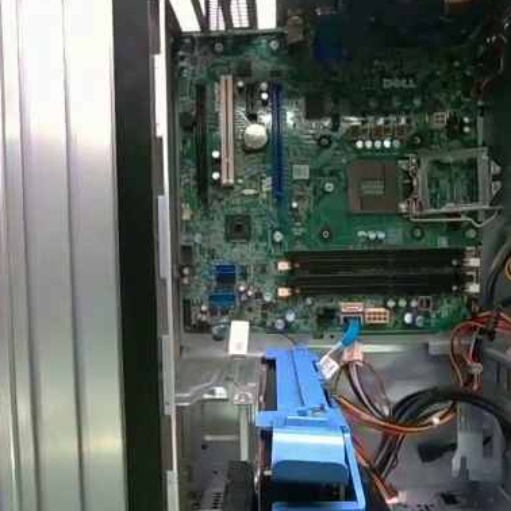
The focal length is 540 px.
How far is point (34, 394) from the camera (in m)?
0.473
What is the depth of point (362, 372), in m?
0.451
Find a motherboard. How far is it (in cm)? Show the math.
Position in the image: (337, 185)
Opposite edges: (333, 63), (335, 330)
Apparent size = sqrt((335 - 333)^2 + (330 - 63)^2) = 267 px
Actual size ≈ 21.8 cm
Depth = focal length * actual size / apparent size = 540 * 21.8 / 267 = 44.1 cm
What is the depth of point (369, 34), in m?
0.366
